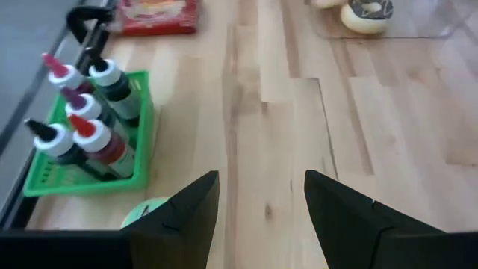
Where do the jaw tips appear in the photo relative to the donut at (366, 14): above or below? In the photo, the jaw tips are below the donut at (366, 14).
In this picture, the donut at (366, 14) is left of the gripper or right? I'd say right.
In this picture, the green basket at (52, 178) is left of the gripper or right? I'd say left.
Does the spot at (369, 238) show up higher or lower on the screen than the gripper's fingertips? In the camera image, the spot at (369, 238) appears lower than the gripper's fingertips.
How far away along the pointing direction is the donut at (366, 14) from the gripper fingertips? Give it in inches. Close to 13.0 in.
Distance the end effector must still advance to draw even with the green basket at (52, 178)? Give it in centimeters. Close to 12.2 cm.
